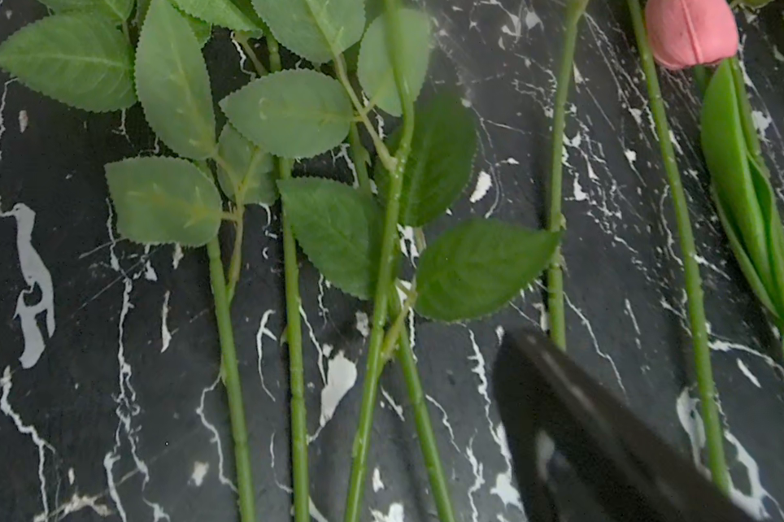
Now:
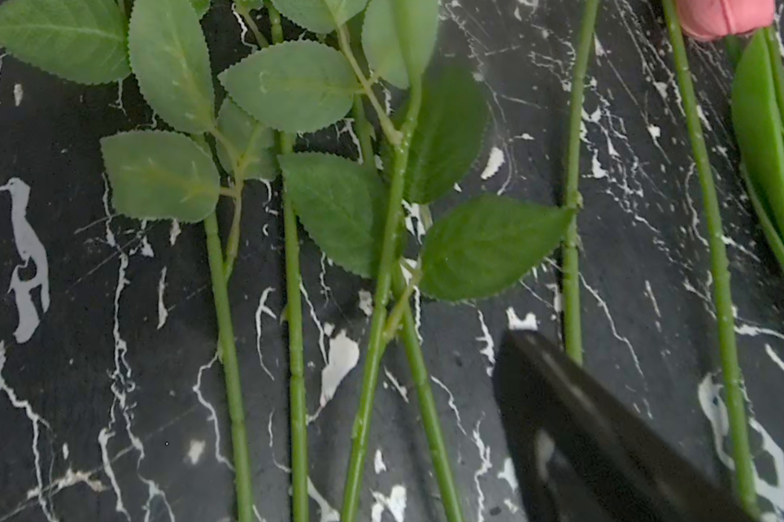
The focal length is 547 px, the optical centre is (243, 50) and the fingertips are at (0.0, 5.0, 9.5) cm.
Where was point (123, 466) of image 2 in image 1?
[128, 489]
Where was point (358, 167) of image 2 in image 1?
[354, 191]
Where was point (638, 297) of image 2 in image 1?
[619, 316]
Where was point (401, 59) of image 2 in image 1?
[394, 88]
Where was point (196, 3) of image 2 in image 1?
[198, 32]
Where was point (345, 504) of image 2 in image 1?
out of view
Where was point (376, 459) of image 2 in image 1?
[374, 478]
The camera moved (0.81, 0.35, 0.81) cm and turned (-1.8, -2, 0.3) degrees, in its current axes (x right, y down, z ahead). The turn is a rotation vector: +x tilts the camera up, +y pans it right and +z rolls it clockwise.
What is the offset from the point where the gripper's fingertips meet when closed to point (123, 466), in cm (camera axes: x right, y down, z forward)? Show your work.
Same point in image 1: (128, 489)
Lens distortion: small
Corrected for the turn = (128, 489) rotated by (1.8, 2, -0.3) degrees = (152, 459)
Parallax in x = 152 − 123 = 29 px
Pixels from centre = 152 − 243 = -91 px
Depth = (focal length × move right − pixels from centre × move ahead) / parallax = (547 × 0.81 − (-91) × 0.81) / 29 = (443.07 − (-73.71)) / 29 = 516.78 / 29 = 17.8 cm
Right of the camera ≈ -3.9 cm
Down from the camera ≈ 12.7 cm
From the fingertips = (right, down, depth) − fingertips = (-3.9, 12.7, 17.8) − (0.0, 5.0, 9.5) = (-3.9, 7.7, 8.3) cm
Would closing now pinch that exact spot? no
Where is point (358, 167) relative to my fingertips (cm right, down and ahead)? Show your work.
Same point in image 1: (354, 191)
Lens distortion: small
Corrected for the turn = (354, 191) rotated by (1.8, 2, -0.3) degrees = (374, 173)
Parallax in x = 374 − 358 = 16 px
Pixels from centre = 374 − 243 = 131 px
Depth = (focal length × move right − pixels from centre × move ahead) / parallax = (547 × 0.81 − 131 × 0.81) / 16 = (443.07 − 106.11) / 16 = 336.96 / 16 = 21.1 cm
Right of the camera ≈ 4.4 cm
Down from the camera ≈ 4.2 cm
From the fingertips = (right, down, depth) − fingertips = (4.4, 4.2, 21.1) − (0.0, 5.0, 9.5) = (4.4, -0.8, 11.6) cm
Would closing now pinch that exact spot? no
